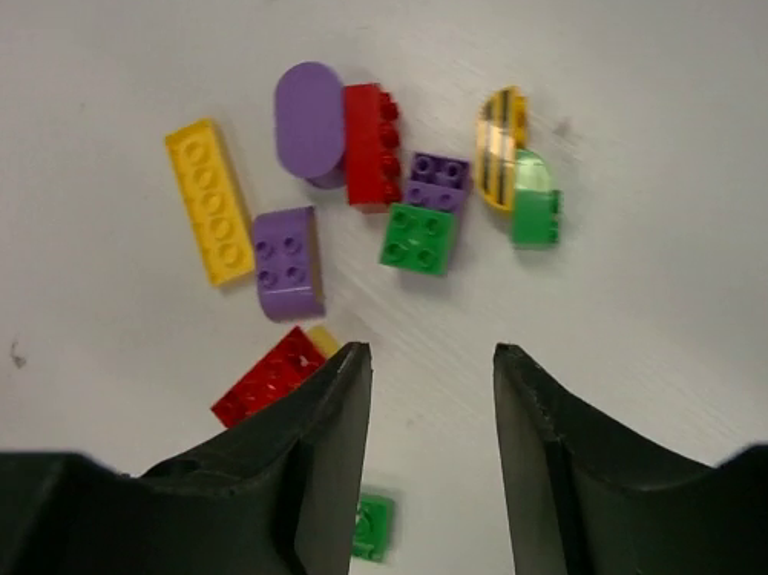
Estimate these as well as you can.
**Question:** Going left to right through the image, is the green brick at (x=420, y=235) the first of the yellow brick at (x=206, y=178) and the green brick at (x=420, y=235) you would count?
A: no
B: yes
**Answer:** A

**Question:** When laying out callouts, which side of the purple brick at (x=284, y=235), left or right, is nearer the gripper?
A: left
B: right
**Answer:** B

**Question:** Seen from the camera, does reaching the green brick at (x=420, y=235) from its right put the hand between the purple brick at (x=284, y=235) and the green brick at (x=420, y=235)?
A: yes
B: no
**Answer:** B

